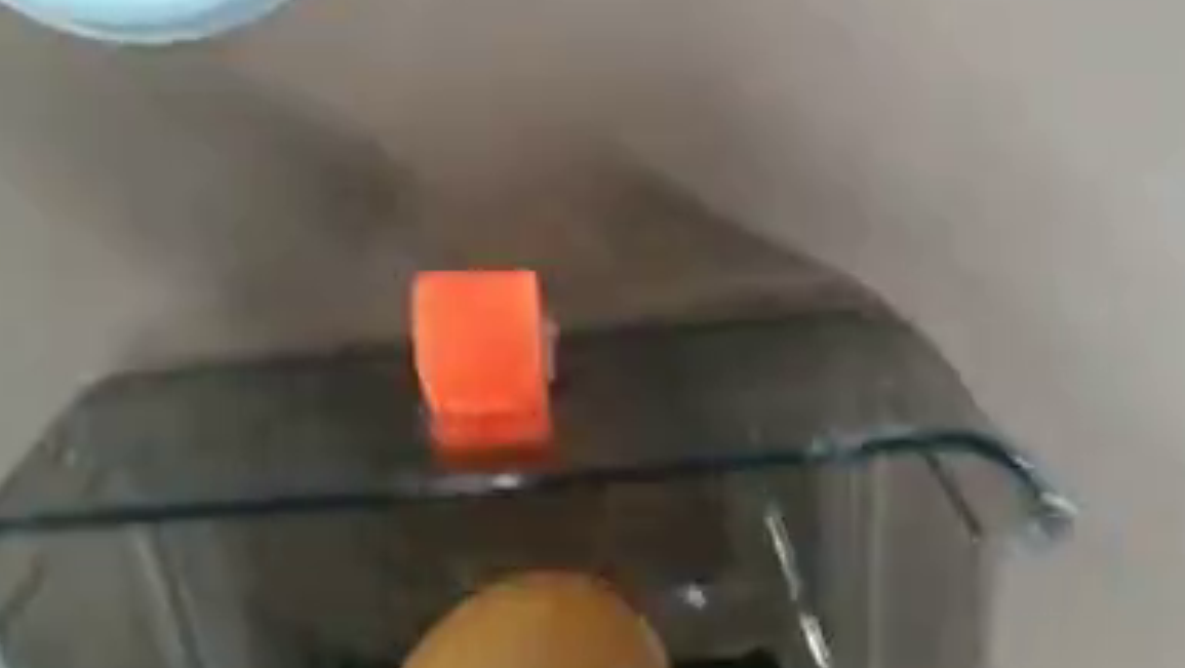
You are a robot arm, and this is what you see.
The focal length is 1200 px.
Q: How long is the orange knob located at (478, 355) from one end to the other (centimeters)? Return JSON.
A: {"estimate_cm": 2.3}
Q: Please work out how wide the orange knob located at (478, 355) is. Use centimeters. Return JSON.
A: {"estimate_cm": 1.6}
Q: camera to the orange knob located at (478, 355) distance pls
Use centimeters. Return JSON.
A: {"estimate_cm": 14.0}
